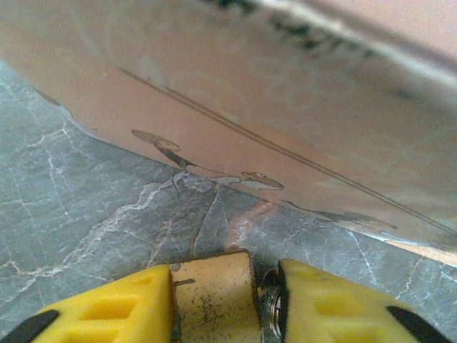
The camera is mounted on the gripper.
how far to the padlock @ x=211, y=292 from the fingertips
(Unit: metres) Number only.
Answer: 0.012
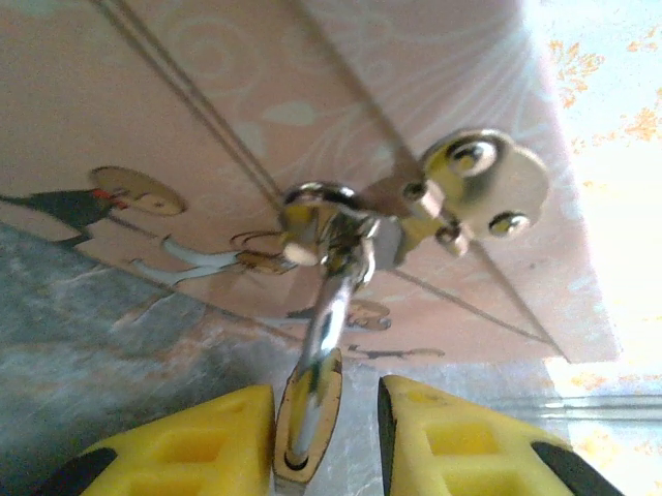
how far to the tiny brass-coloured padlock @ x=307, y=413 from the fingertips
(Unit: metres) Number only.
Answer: 0.029
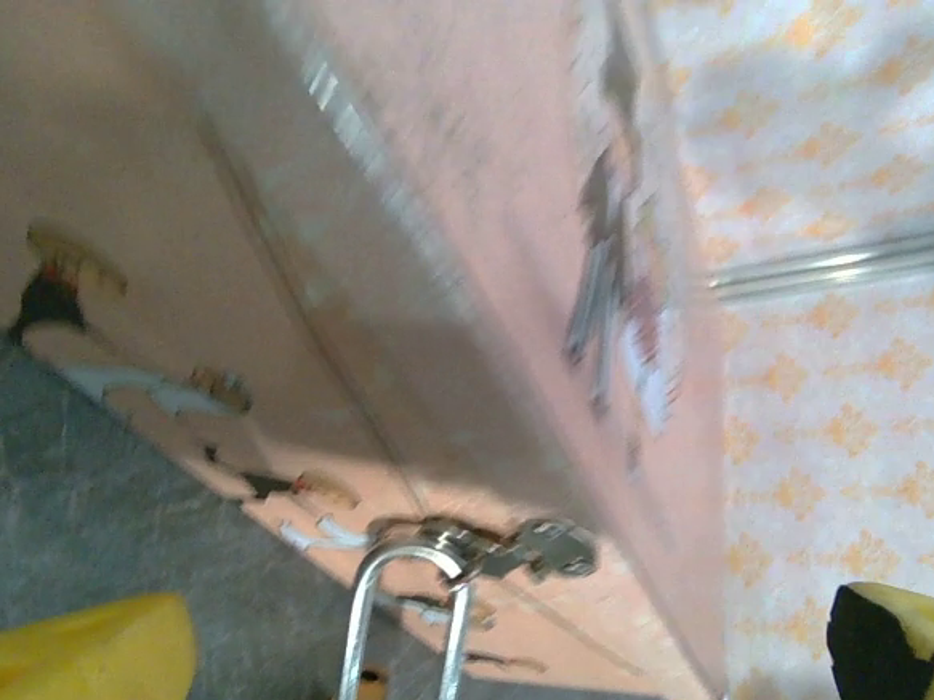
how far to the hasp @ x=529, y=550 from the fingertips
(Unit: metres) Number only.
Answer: 0.028
